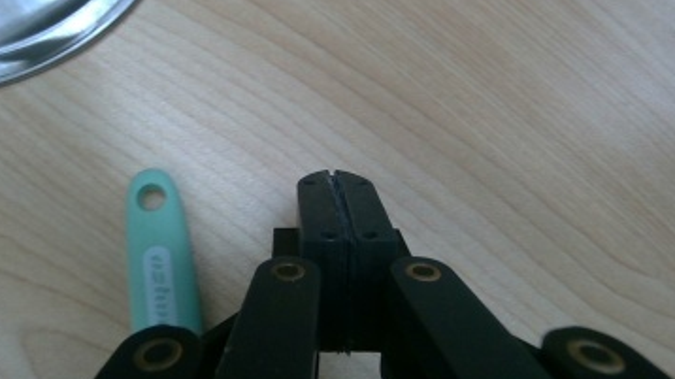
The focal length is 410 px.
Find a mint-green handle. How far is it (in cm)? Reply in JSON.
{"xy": [163, 287], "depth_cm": 10.7}
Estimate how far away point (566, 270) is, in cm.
13.2
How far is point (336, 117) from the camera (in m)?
0.134
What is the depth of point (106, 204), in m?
0.117
